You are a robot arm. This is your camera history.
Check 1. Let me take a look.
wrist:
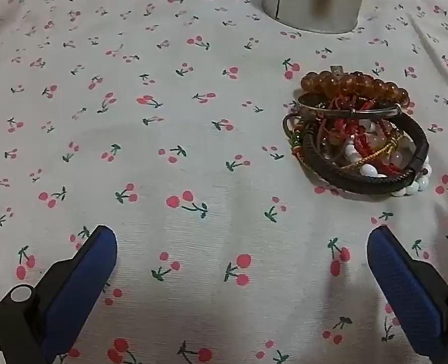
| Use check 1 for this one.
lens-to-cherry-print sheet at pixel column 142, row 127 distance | 17.7cm |
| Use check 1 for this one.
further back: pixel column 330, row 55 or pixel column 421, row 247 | Pixel column 330, row 55 |
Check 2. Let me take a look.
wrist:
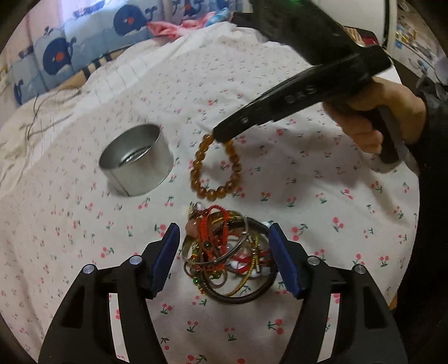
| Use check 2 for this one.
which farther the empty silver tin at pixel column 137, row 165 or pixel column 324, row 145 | Pixel column 324, row 145 |
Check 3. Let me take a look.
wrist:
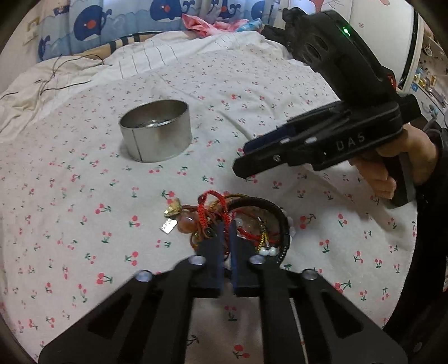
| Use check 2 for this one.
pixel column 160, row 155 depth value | 20.1cm |
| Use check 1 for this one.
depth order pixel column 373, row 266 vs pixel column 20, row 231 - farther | Pixel column 20, row 231 |
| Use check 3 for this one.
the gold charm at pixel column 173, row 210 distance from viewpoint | 16.2cm |
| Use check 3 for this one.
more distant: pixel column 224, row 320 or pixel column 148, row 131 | Pixel column 148, row 131 |
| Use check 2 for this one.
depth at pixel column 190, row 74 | 40.9cm |
